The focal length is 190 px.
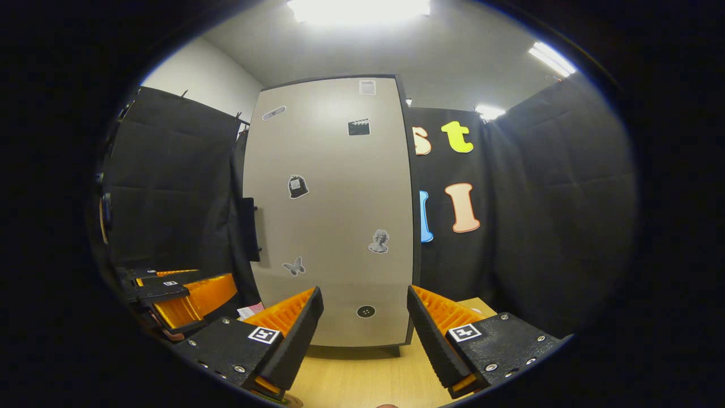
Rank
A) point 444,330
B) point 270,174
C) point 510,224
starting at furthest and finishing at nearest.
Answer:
point 510,224 → point 270,174 → point 444,330

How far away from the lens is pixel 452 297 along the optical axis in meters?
0.76

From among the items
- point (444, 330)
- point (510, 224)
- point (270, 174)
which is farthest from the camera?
point (510, 224)

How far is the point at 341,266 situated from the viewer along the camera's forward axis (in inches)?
13.24

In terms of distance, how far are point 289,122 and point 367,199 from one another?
260 millimetres

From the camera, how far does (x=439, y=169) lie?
3.069ft

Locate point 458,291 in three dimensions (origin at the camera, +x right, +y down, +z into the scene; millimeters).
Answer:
(507, 502, 765)

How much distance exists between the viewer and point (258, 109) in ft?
1.08

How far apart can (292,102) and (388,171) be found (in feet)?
0.96

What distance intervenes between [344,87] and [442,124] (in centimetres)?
94.2

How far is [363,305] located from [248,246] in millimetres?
285

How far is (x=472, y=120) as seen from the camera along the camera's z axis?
975 mm

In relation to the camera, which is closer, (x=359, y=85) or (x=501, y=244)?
(x=359, y=85)

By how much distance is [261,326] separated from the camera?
69mm

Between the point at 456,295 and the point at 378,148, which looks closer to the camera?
the point at 378,148

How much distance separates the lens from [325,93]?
1.088 ft

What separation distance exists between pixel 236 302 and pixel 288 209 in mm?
950

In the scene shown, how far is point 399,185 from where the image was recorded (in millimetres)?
334

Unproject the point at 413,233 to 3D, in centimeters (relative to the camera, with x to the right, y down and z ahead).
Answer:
(9.8, 5.5, 33.5)

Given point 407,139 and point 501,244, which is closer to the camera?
point 407,139

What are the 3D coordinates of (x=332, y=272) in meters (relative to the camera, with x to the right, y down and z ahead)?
(-0.062, 0.145, 0.336)

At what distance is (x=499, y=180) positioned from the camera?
815 mm

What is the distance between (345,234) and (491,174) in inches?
39.99
